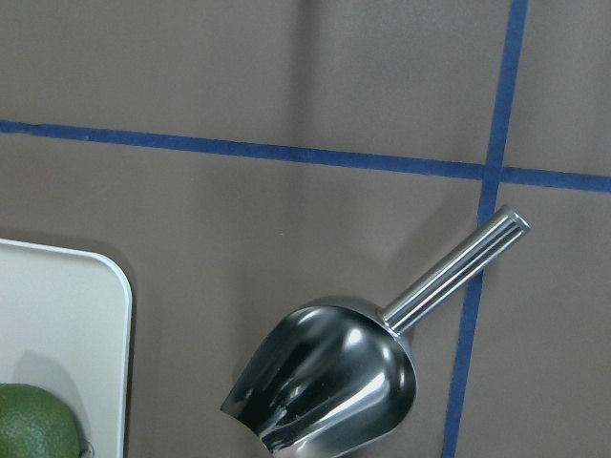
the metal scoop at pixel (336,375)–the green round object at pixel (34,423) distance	215 mm
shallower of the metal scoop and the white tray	the metal scoop
